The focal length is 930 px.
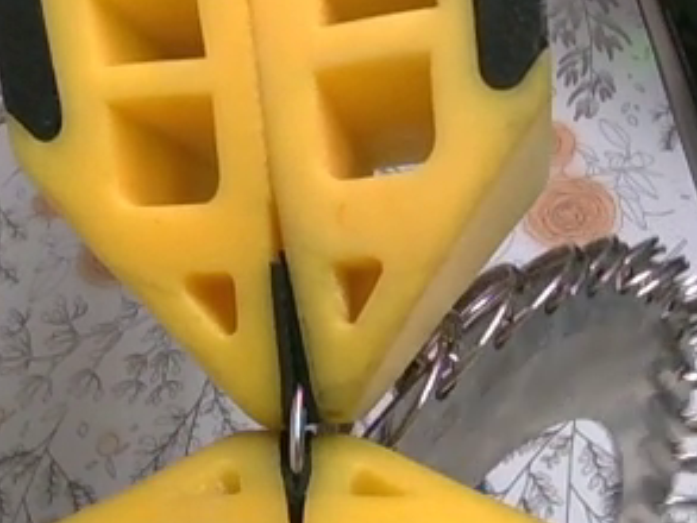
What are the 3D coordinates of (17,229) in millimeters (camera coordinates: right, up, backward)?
(-164, 16, -450)

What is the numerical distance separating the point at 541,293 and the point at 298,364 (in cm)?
5.5

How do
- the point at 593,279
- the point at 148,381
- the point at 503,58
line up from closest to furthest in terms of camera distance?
the point at 503,58
the point at 593,279
the point at 148,381

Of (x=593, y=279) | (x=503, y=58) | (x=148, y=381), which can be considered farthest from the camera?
(x=148, y=381)

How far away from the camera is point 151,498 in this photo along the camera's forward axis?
0.262 ft

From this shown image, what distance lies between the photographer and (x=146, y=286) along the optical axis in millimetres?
87

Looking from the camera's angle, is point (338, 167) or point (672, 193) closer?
point (338, 167)

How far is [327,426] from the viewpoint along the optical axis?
0.092m

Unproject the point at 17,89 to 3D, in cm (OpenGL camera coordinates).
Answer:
(-3.1, 1.6, -8.4)

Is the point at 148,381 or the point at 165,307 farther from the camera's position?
the point at 148,381

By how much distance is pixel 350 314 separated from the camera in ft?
0.285

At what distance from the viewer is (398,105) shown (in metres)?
0.086

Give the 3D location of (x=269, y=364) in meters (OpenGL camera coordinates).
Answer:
(-0.007, -0.009, -0.088)

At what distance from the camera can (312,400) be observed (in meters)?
0.089

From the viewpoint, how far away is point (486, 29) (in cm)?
7.7

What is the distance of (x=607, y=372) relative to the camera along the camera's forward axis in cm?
15.0

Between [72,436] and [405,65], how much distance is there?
0.328m

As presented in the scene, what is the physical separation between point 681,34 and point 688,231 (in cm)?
10.8

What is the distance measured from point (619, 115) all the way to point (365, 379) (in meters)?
0.366

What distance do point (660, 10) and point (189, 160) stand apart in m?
0.421

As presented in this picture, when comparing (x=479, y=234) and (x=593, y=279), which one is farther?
(x=593, y=279)

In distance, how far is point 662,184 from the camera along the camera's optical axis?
397 millimetres

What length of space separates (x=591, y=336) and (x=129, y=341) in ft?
0.938
